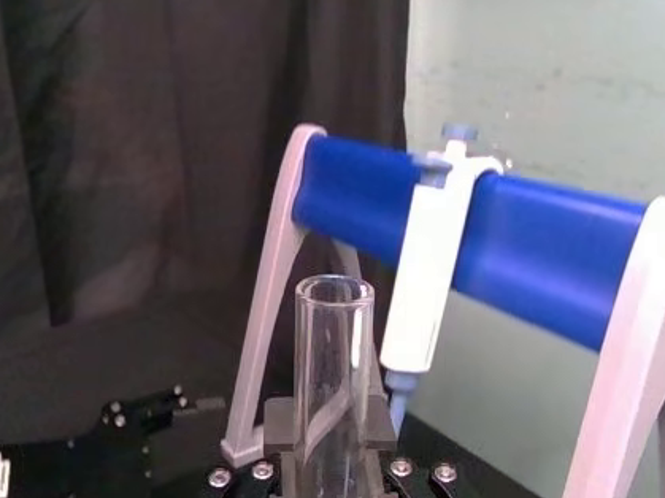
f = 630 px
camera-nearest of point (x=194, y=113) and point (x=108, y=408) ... point (x=108, y=408)
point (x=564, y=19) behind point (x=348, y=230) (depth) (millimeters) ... 264
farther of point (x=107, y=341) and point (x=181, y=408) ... point (x=107, y=341)
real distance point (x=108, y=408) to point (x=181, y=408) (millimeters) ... 46
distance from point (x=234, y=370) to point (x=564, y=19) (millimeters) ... 526
